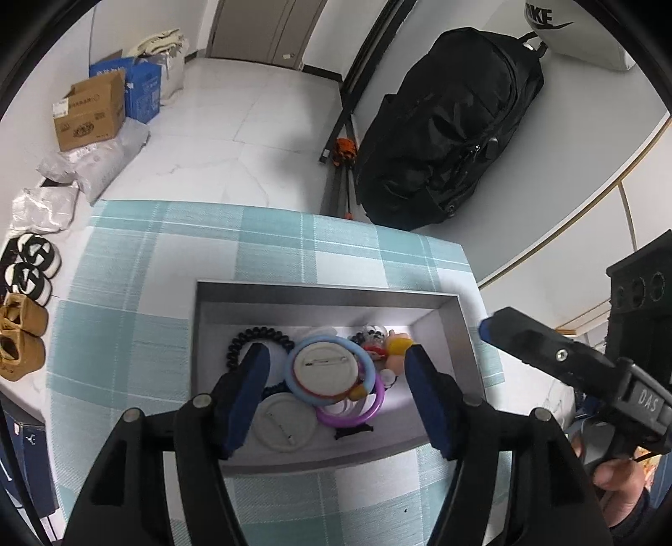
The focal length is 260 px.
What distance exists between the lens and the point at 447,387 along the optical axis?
0.255 ft

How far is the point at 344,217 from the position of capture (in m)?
0.87

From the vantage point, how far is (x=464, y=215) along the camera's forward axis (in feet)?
1.44

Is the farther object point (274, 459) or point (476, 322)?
point (476, 322)

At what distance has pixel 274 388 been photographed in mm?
158

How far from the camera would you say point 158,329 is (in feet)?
0.49

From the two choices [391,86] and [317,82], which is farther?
[317,82]

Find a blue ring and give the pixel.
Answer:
[294,384]

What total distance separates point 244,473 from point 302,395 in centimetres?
6.2

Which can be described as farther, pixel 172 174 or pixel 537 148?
pixel 172 174

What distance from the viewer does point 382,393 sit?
16.8 cm

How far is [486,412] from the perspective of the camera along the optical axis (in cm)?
6.3

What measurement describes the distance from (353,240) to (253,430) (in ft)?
0.64

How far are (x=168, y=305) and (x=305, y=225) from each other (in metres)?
0.14

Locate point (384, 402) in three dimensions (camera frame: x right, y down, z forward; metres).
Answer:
(0.037, 0.090, 0.184)

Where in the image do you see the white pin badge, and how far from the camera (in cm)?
(326, 364), 15.8 cm

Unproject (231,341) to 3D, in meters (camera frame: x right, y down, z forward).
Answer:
(-0.071, 0.038, 0.165)

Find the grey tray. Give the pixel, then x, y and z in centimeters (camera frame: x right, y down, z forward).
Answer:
[328, 292], at (-0.4, 0.4, 15.0)

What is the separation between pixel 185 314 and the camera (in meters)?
0.16

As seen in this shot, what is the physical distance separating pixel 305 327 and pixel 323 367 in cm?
4.1

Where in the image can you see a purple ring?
(370, 414)

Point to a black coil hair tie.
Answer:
[237, 342]
